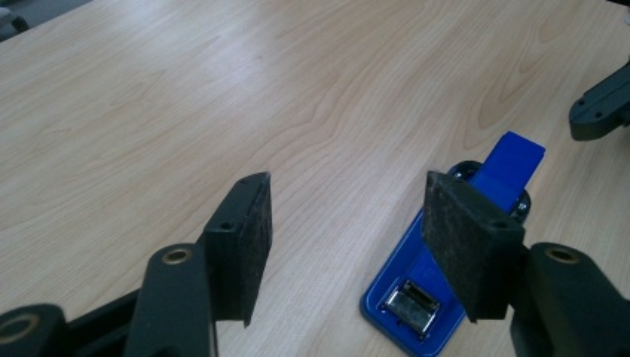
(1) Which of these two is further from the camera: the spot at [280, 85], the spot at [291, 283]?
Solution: The spot at [280, 85]
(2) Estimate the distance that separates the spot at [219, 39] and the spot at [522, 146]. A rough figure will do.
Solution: 302 mm
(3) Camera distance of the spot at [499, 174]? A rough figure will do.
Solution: 174 mm
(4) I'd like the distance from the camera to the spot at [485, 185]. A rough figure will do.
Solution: 172 mm
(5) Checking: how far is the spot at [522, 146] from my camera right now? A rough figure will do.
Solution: 183 mm
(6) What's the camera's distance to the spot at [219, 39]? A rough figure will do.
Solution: 343 mm
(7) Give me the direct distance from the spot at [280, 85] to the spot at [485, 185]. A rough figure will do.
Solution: 199 mm
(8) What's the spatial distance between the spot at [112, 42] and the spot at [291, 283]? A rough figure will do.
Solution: 331 mm
